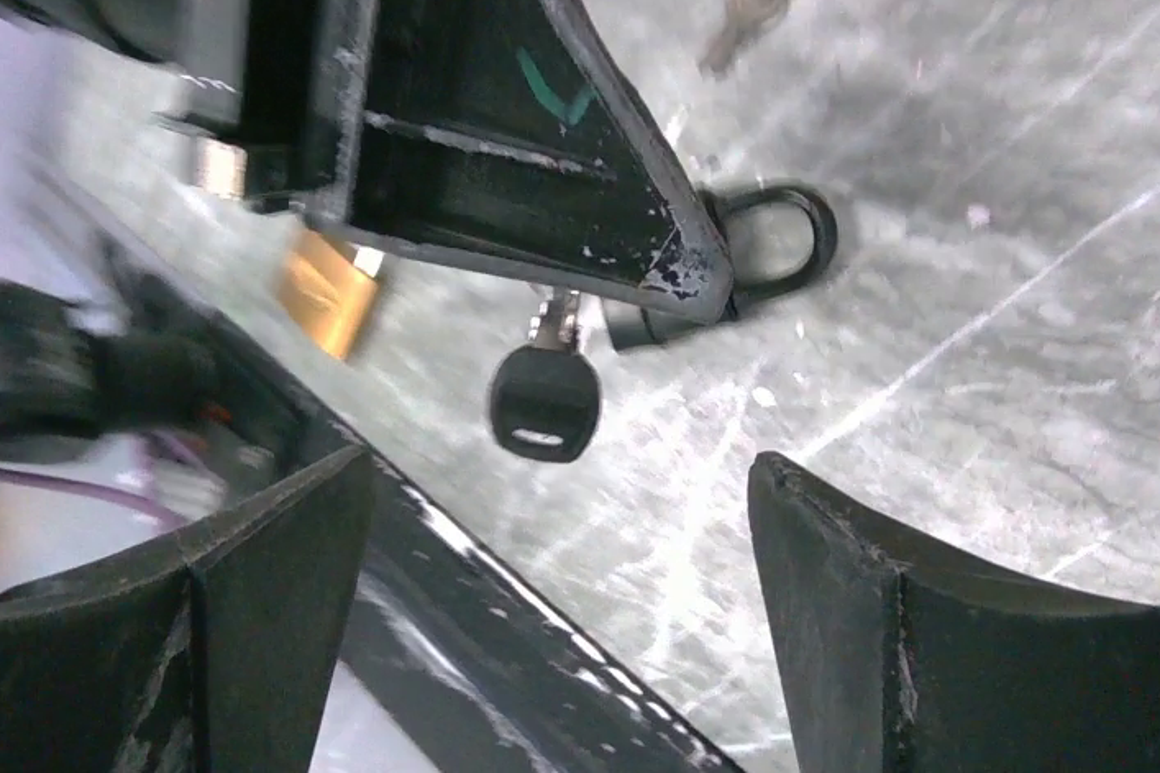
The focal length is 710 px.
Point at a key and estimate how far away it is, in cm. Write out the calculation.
Position in the image: (545, 386)
Edge pixels: (545, 302), (545, 461)
Size in pixels = 461 - 302 = 159 px
Real size ~ 3.8 cm
Distance from the camera = focal length * real size / size in pixels = 710 * 3.8 / 159 = 17.0 cm
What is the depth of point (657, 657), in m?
0.301
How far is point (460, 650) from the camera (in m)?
0.356
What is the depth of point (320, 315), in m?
0.385
